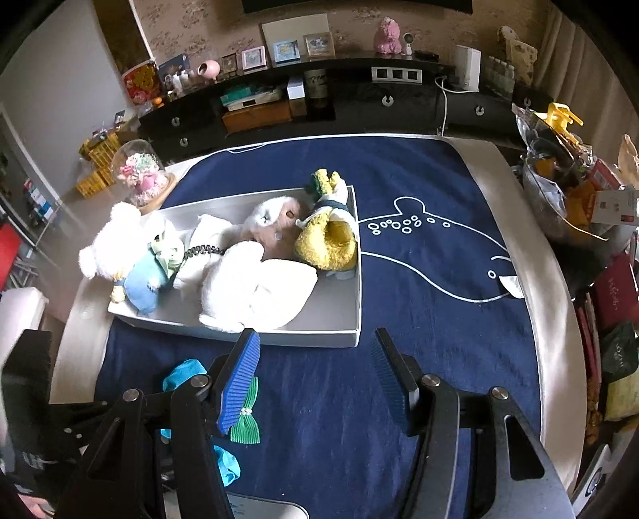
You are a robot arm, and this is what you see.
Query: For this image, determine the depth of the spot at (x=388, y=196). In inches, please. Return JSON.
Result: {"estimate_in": 12.5}
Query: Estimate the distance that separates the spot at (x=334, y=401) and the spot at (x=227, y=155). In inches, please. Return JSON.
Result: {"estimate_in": 19.2}
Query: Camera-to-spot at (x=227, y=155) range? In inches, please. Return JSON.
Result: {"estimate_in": 18.0}
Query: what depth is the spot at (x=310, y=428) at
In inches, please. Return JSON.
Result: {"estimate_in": 7.2}
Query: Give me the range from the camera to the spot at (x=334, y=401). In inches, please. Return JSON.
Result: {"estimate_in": 7.7}
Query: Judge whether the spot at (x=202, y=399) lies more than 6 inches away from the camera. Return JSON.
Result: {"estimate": false}
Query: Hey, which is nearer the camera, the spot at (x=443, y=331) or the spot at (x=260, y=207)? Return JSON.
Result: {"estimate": "spot at (x=443, y=331)"}
